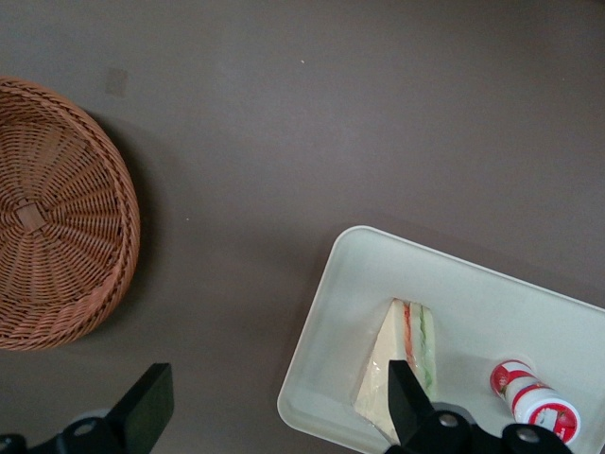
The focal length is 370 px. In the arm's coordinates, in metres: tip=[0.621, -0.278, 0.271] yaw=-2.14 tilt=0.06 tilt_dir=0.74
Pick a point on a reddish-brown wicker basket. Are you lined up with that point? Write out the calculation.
Reddish-brown wicker basket: pixel (57, 218)
Going straight down, the gripper lands at: (307, 243)
Gap right in the picture: about -0.291 m
Gap up in the picture: about 0.032 m
Picture right, in the arm's axes = (cos(yaw), sin(yaw)) = (cos(-2.14), sin(-2.14)) = (-0.539, -0.842)
Picture up, in the arm's axes = (-sin(yaw), cos(yaw)) = (0.842, -0.539)
Move = gap right * picture right + gap up * picture up = -0.291 * (-0.539, -0.842) + 0.032 * (0.842, -0.539) = (0.184, 0.228) m
Target = tip + move = (0.621, -0.278) + (0.184, 0.228) = (0.805, -0.050) m
Length of the move = sqrt(0.184^2 + 0.228^2) = 0.293 m
Lined up (within 0.02 m)? 0.293 >= 0.02, so no
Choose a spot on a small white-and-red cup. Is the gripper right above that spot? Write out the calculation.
Small white-and-red cup: pixel (533, 397)
Going straight down, the gripper lands at: (307, 243)
Gap right in the picture: about 0.223 m
Gap up in the picture: about -0.137 m
Picture right, in the arm's axes = (cos(yaw), sin(yaw)) = (cos(-2.14), sin(-2.14)) = (-0.539, -0.842)
Picture up, in the arm's axes = (-sin(yaw), cos(yaw)) = (0.842, -0.539)
Move = gap right * picture right + gap up * picture up = 0.223 * (-0.539, -0.842) + (-0.137) * (0.842, -0.539) = (-0.236, -0.114) m
Target = tip + move = (0.621, -0.278) + (-0.236, -0.114) = (0.385, -0.392) m
Length of the move = sqrt((-0.236)^2 + (-0.114)^2) = 0.262 m
Lined up (within 0.02 m)? 0.262 >= 0.02, so no
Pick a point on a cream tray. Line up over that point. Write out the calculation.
Cream tray: pixel (473, 298)
Going straight down, the gripper lands at: (307, 243)
Gap right in the picture: about 0.191 m
Gap up in the picture: about -0.063 m
Picture right, in the arm's axes = (cos(yaw), sin(yaw)) = (cos(-2.14), sin(-2.14)) = (-0.539, -0.842)
Picture up, in the arm's axes = (-sin(yaw), cos(yaw)) = (0.842, -0.539)
Move = gap right * picture right + gap up * picture up = 0.191 * (-0.539, -0.842) + (-0.063) * (0.842, -0.539) = (-0.156, -0.127) m
Target = tip + move = (0.621, -0.278) + (-0.156, -0.127) = (0.465, -0.405) m
Length of the move = sqrt((-0.156)^2 + (-0.127)^2) = 0.201 m
Lined up to begin with (within 0.02 m)? 0.201 >= 0.02, so no
